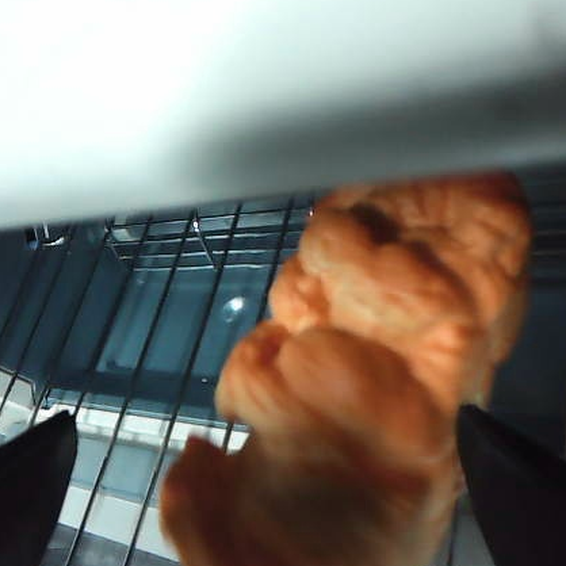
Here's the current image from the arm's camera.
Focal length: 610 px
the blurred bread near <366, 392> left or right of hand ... right
